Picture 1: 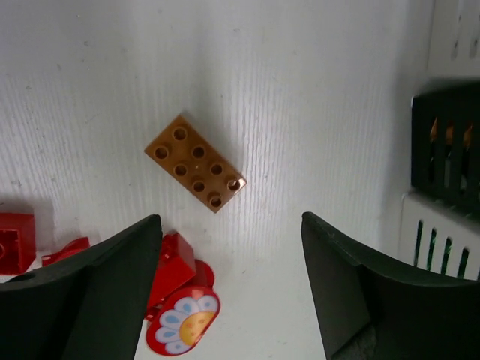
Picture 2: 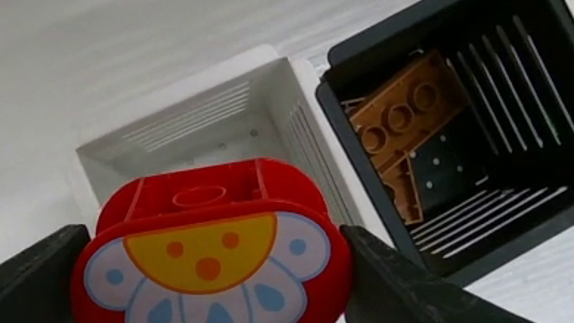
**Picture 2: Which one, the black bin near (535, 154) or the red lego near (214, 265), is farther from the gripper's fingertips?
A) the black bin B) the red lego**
A)

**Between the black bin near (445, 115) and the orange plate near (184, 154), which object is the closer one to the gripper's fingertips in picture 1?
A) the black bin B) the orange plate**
B)

